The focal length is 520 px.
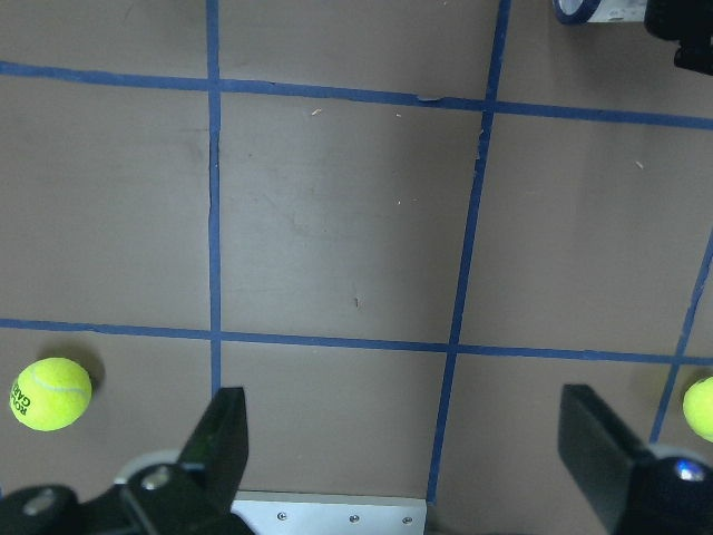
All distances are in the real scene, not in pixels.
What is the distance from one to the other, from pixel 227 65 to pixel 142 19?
0.075 m

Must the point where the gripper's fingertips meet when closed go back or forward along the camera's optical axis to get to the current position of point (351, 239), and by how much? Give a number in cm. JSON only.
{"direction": "forward", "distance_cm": 32.6}

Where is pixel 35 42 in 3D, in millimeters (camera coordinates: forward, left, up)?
(422, 270, 182)

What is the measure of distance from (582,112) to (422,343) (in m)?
0.260

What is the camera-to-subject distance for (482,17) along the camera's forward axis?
0.430 metres

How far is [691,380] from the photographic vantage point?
1.797 feet

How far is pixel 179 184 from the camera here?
463mm

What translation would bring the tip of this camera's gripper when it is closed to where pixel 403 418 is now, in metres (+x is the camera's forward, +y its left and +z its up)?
(0.389, -0.029, -0.122)

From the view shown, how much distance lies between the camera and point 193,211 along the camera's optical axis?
471mm

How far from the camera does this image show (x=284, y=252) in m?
0.487

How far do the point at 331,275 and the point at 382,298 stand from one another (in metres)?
0.054

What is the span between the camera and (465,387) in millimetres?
540

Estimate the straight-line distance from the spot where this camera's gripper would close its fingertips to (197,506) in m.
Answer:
0.081

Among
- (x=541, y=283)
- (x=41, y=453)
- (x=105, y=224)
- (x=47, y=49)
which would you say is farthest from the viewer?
(x=41, y=453)

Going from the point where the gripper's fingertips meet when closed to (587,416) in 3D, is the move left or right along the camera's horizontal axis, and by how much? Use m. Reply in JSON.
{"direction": "right", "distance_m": 0.042}

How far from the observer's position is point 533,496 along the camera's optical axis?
1.927ft

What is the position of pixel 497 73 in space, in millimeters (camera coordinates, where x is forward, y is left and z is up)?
(444, -112, 165)

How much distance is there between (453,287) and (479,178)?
0.106m

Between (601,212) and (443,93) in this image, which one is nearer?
(443,93)

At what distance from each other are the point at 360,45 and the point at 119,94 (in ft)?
0.677

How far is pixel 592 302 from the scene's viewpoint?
0.516 meters

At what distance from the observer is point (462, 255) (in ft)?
1.624

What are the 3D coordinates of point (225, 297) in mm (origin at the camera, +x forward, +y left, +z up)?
(498, 134, -30)

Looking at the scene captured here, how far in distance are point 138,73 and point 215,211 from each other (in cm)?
12.9

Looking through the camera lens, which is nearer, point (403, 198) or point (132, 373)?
point (403, 198)

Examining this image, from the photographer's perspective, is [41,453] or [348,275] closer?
[348,275]

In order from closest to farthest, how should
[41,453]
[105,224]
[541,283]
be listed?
[105,224]
[541,283]
[41,453]
